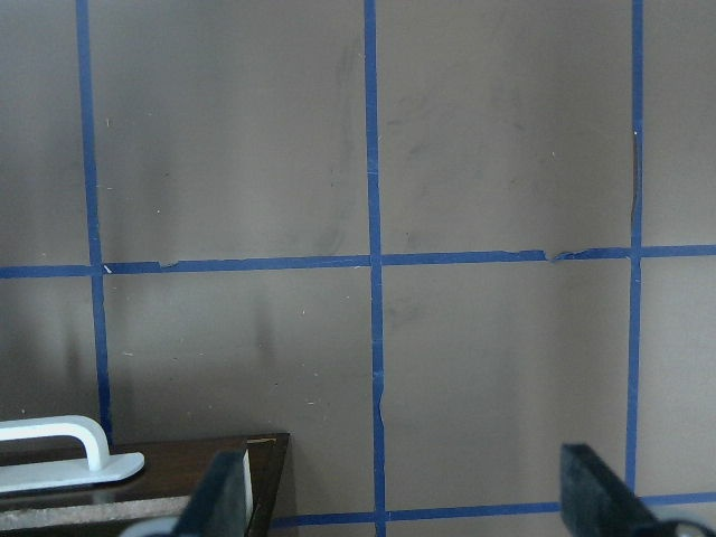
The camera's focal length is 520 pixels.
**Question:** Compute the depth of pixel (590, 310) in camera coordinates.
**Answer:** 47.7 centimetres

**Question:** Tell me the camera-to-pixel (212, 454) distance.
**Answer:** 43.2 centimetres

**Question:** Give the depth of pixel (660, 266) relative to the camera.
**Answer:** 47.7 centimetres

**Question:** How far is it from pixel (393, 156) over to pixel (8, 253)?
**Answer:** 34.4 centimetres

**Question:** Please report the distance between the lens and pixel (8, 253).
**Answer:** 44.6 centimetres

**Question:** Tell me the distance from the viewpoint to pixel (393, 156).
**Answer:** 45.6 centimetres

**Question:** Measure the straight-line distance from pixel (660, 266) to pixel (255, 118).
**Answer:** 38.9 centimetres

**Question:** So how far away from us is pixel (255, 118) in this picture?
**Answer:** 44.7 centimetres

